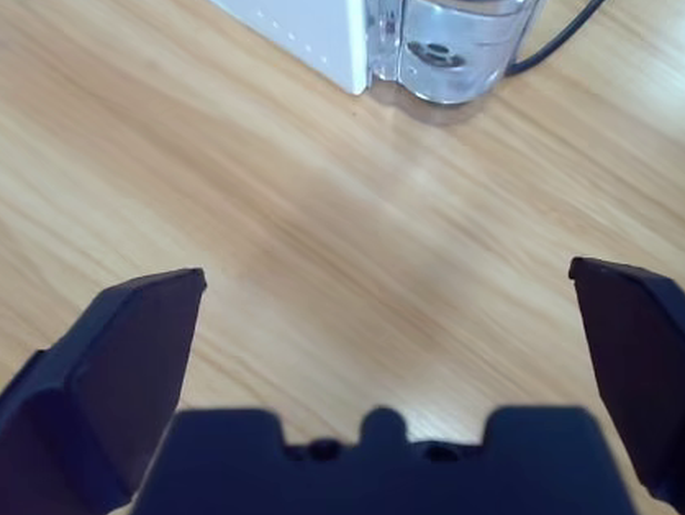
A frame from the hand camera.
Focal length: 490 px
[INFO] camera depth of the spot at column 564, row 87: 0.30 metres
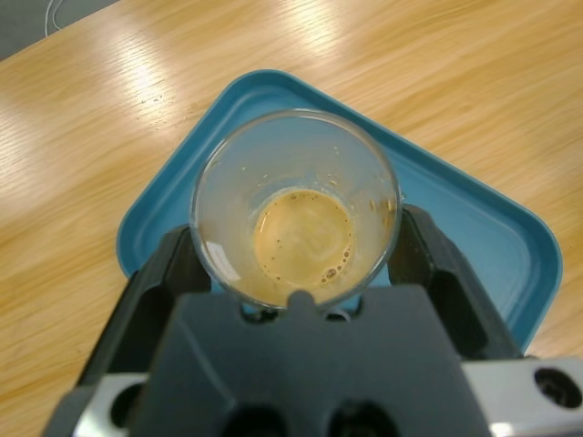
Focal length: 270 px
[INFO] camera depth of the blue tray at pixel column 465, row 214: 0.17 metres
